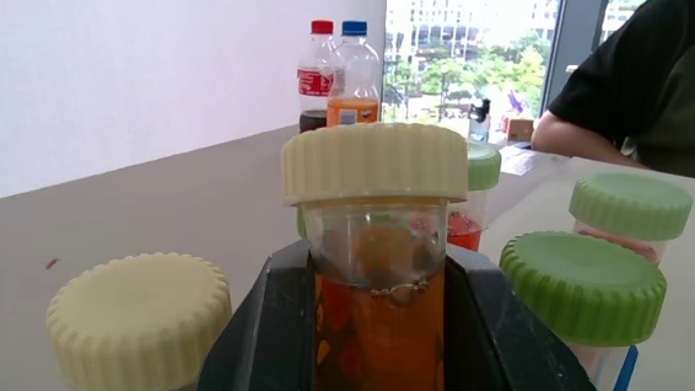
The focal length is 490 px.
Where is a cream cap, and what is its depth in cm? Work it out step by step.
Location: (136, 325)
Opposite edges: (53, 346), (230, 305)
Span in the image = √((230 − 53)² + (346 − 305)²) = 182 px
Real span ≈ 3.7 cm
Distance from the camera = focal length × real span / span in the image = 490 × 3.7 / 182 = 10.0 cm
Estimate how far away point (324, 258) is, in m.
0.085
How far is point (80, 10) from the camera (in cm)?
56.5
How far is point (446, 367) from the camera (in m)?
0.088
